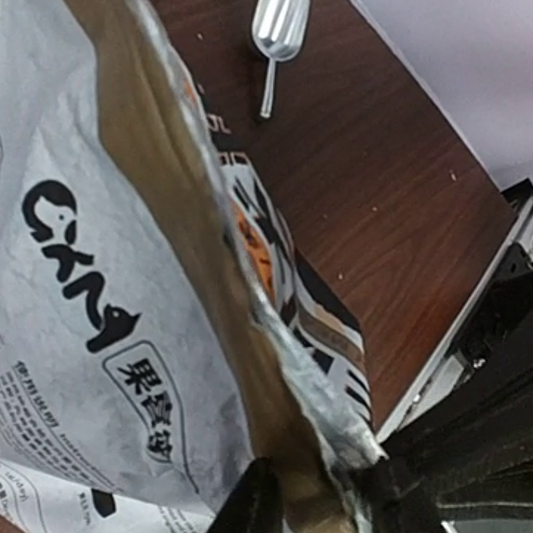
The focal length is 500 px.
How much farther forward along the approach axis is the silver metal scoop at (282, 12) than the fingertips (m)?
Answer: About 0.436 m.
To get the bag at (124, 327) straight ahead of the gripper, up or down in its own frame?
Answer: Up.
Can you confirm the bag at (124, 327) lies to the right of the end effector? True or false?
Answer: False.
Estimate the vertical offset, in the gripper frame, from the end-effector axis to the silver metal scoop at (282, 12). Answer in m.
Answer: Up by 0.086 m.
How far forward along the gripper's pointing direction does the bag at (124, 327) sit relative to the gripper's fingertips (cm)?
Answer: About 1.7 cm.
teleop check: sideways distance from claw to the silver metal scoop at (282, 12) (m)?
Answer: Left by 0.046 m.
